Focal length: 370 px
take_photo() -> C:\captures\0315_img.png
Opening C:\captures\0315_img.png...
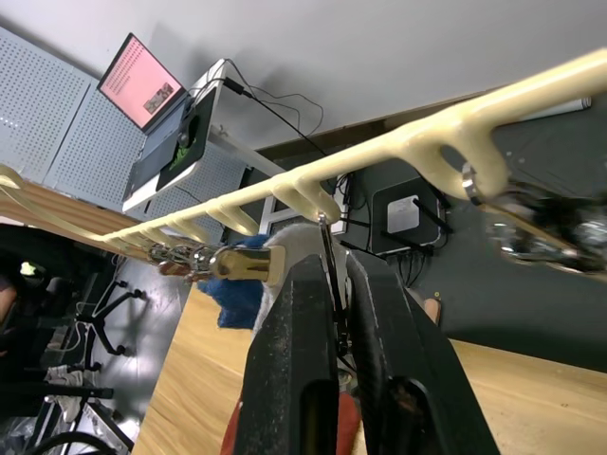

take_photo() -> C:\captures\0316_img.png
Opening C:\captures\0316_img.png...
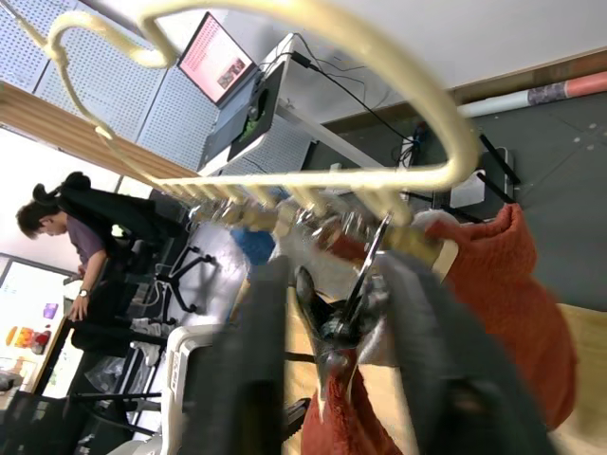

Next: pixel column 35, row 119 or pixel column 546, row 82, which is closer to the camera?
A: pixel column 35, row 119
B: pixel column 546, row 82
A
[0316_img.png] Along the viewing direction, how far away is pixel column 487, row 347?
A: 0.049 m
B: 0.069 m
B
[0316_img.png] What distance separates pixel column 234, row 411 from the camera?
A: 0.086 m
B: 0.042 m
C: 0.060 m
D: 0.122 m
C
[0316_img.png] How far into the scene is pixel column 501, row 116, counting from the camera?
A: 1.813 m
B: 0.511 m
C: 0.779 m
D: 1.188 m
D
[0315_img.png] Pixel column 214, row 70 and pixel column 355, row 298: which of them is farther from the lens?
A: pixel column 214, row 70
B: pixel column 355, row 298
A
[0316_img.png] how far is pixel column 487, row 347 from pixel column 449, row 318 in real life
0.008 m
